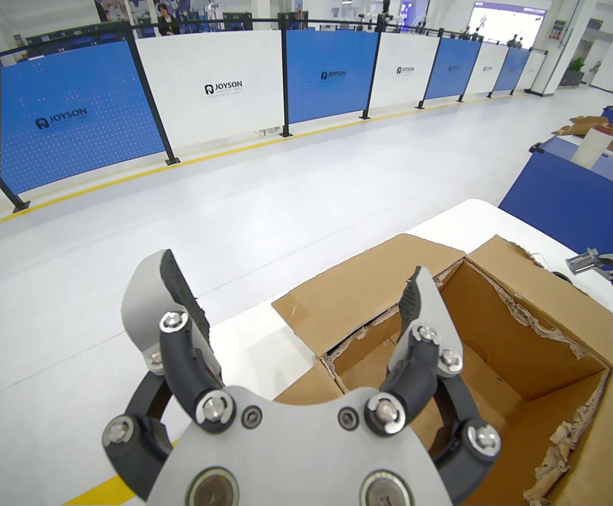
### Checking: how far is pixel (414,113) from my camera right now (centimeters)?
approx. 372.1 cm

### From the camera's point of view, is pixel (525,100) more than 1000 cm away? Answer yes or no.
no

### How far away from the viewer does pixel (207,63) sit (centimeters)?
approx. 202.8 cm

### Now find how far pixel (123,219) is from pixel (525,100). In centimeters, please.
approx. 830.6 cm

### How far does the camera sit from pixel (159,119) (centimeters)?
approx. 208.2 cm

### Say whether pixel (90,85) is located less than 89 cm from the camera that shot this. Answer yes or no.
no

